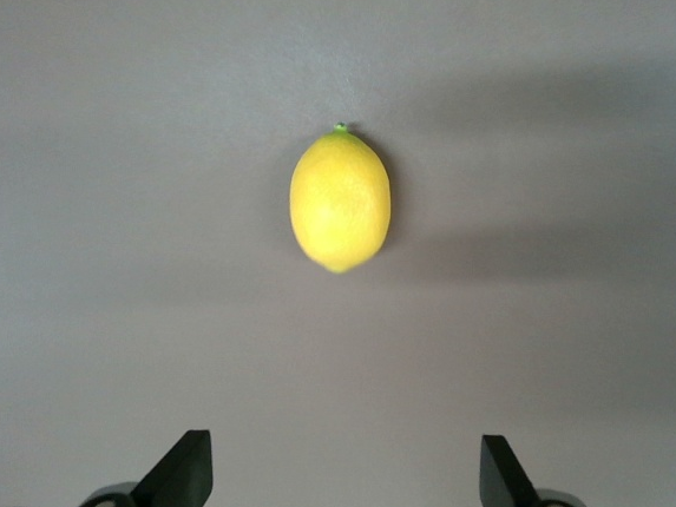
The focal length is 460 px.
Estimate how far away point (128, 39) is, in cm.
31.4
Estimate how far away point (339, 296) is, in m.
0.363
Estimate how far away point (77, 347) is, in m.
0.413
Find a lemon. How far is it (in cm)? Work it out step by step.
Pixel: (339, 184)
Endpoints: (298, 162), (381, 244)
Size in the image = √((381 - 298)² + (244 - 162)²) = 117 px
Real size ≈ 7.5 cm
Depth = focal length · real size / size in the image = 460 · 7.5 / 117 = 29.5 cm
